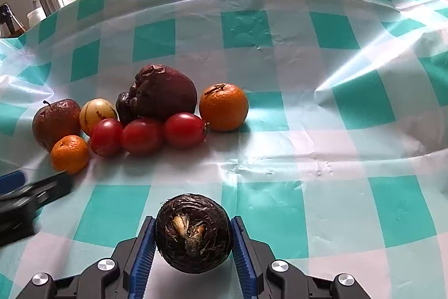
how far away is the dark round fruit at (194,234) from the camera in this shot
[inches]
4.0 inches

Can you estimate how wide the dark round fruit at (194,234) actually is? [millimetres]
39 millimetres

